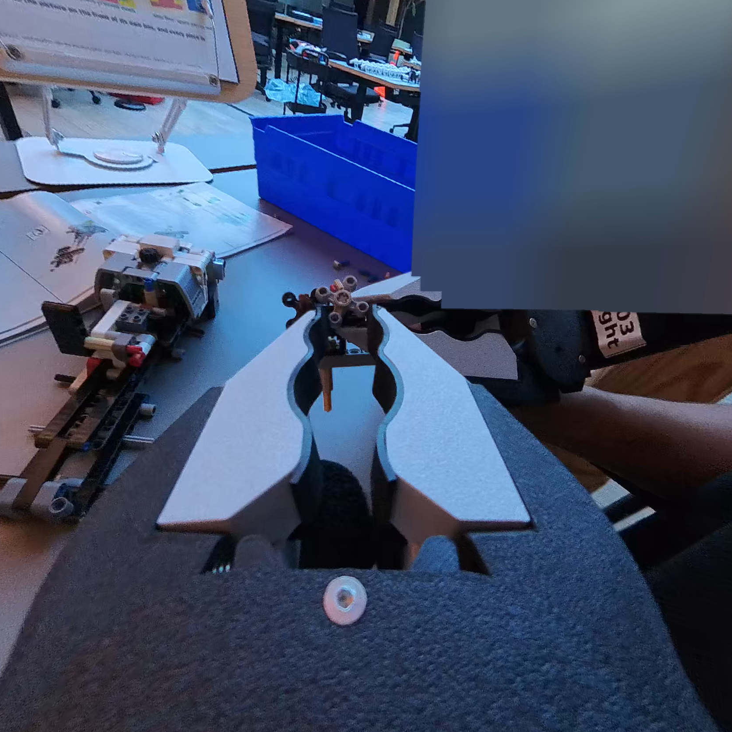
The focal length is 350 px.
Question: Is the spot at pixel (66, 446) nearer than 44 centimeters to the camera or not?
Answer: Yes

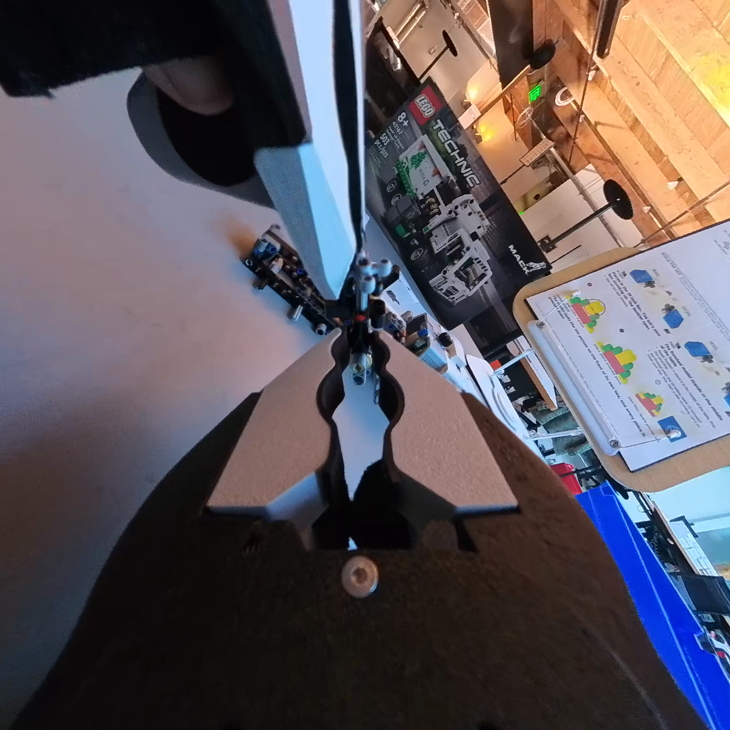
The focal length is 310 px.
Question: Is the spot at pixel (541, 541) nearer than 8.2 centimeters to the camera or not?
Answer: Yes

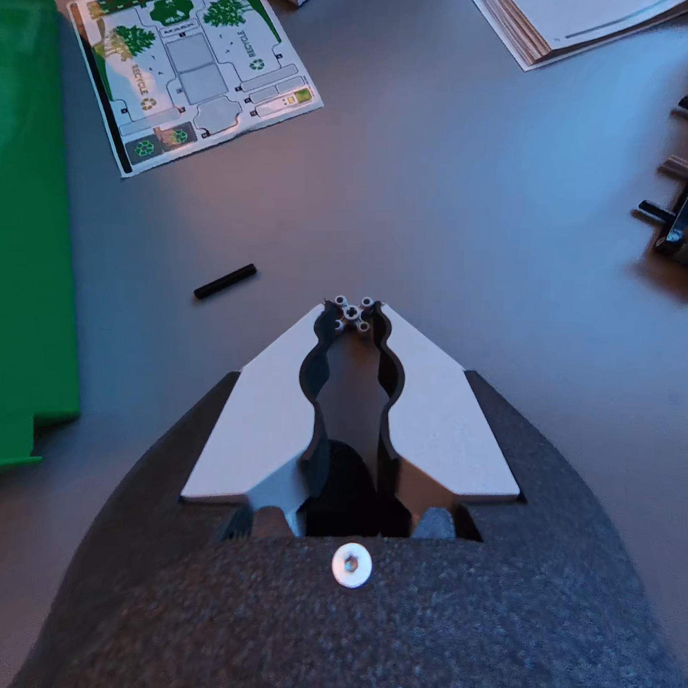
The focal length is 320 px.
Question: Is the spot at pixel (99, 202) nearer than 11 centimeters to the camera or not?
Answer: No

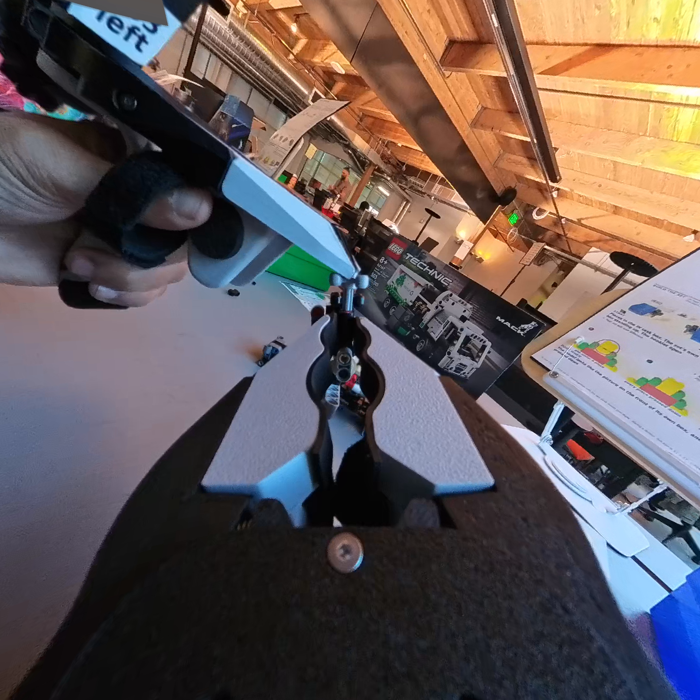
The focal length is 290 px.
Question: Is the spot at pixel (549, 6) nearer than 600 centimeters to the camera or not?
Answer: Yes

